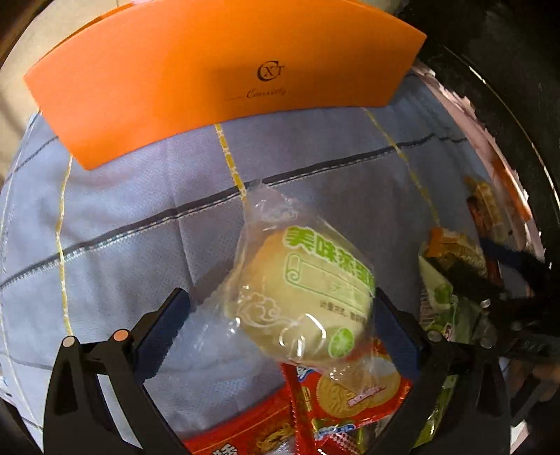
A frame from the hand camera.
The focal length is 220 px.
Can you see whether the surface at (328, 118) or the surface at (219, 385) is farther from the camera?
the surface at (328, 118)
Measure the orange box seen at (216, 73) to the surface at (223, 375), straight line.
approx. 18.1 centimeters
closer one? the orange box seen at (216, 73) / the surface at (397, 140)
the orange box seen at (216, 73)
